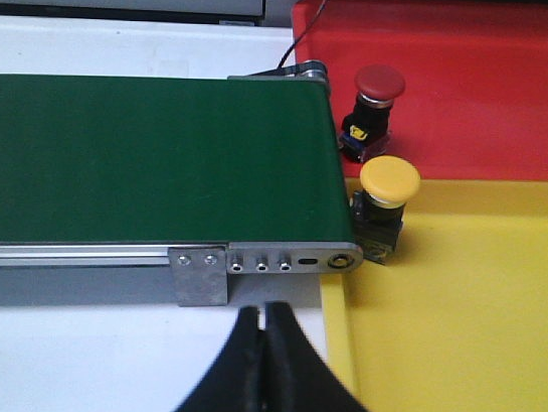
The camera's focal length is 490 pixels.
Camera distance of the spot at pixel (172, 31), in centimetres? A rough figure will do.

53 centimetres

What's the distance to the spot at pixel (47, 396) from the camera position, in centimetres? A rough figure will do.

29 centimetres

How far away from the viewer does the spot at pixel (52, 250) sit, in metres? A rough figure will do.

0.28 metres

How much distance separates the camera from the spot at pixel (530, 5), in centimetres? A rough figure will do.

54 centimetres

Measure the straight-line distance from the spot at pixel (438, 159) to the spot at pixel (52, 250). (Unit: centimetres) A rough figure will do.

32 centimetres

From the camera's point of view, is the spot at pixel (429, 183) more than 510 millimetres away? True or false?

false

